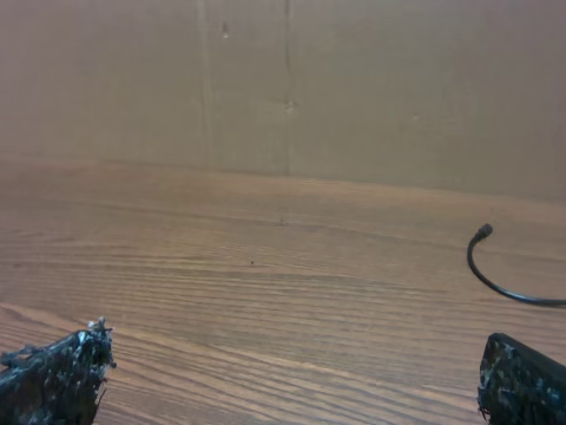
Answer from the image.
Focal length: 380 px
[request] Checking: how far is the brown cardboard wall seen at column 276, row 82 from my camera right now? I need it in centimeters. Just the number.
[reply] 59.8
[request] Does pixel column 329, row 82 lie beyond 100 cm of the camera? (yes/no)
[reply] No
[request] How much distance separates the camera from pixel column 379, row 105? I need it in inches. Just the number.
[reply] 22.4
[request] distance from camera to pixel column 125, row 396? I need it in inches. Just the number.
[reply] 11.6
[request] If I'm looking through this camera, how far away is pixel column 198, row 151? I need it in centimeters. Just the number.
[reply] 69.1
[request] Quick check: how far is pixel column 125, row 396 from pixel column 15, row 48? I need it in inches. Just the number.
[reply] 27.3
